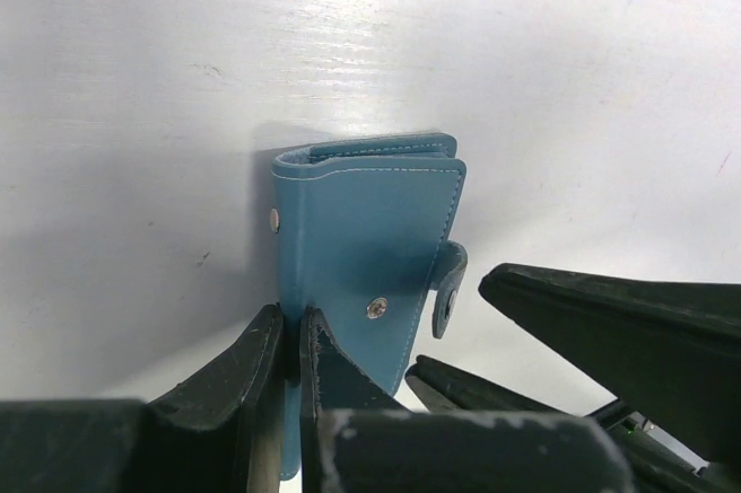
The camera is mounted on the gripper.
<question>How far must you still advance to be level with the card holder seen at <358, 246>? Answer in inches.</question>
<answer>about 0.7 inches</answer>
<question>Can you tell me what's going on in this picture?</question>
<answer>Dark gripper fingers reach in around a blue wallet-like case with pale stitching, which stands out against a scuffed white surface.</answer>
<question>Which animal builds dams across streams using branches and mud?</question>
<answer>Beavers build dams from branches and mud.</answer>
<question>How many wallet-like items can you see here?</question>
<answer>Just one</answer>
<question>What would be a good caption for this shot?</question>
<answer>A stitched blue case in the grip of dark robotic fingers.</answer>
